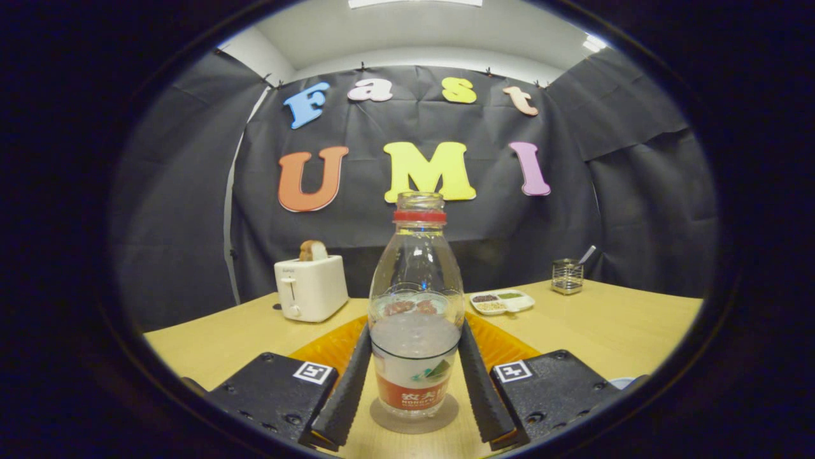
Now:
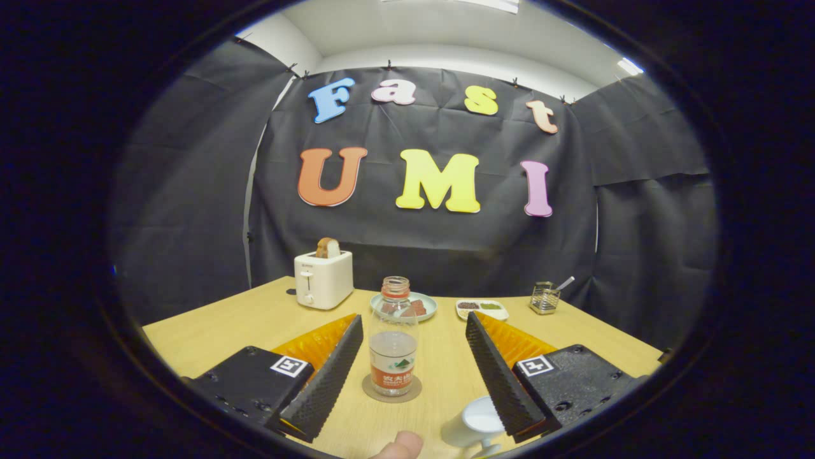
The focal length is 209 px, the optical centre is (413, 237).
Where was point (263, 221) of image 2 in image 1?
[246, 236]
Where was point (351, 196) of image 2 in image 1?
[336, 196]
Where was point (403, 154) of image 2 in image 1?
[387, 148]
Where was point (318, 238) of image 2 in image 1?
[301, 242]
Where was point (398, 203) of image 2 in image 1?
[388, 198]
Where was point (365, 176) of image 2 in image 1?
[348, 174]
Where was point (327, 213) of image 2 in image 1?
[312, 219]
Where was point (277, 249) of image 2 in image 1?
[262, 264]
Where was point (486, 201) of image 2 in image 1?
[481, 186]
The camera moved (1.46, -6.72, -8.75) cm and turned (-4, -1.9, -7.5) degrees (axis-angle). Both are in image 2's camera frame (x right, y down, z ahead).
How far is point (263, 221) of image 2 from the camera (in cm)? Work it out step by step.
Same point in image 1: (246, 236)
Lens distortion: too large to triangulate
Depth by eye ≈ 78.1 cm
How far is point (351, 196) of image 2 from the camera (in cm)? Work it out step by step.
Same point in image 1: (336, 196)
Lens distortion: too large to triangulate
Depth by eye ≈ 80.3 cm
